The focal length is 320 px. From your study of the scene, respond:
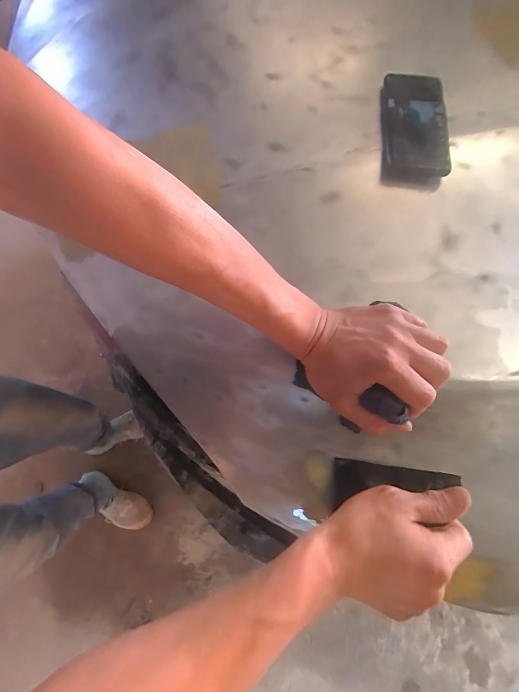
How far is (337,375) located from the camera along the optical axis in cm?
28.8

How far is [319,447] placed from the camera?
1.106 feet

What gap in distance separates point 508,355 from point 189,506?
1171mm

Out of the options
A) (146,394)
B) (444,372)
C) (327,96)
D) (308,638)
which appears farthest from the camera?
(308,638)

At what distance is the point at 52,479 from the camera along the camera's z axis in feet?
4.208

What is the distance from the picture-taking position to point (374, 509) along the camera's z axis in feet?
0.872

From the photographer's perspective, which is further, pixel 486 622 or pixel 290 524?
pixel 486 622

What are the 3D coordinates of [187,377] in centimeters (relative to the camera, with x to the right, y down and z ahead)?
(-8.3, 3.7, 36.8)

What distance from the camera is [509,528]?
1.031 feet

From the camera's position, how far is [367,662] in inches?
43.75

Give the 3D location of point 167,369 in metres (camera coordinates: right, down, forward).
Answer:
(-0.109, 0.027, 0.375)

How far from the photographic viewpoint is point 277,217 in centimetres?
38.2

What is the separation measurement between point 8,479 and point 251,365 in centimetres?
142.7

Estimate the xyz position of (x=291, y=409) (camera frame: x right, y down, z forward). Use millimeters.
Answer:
(34, 69, 342)

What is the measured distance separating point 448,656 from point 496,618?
24.8 cm

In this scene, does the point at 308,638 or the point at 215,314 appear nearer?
the point at 215,314

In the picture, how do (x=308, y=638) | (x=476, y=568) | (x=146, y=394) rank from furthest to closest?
(x=308, y=638), (x=146, y=394), (x=476, y=568)

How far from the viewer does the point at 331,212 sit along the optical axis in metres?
0.380

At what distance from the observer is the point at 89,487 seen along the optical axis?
112.3cm

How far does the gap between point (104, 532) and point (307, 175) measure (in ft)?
4.402

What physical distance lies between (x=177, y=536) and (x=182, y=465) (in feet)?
2.181

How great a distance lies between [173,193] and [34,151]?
74mm

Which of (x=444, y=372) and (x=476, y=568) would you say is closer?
(x=444, y=372)
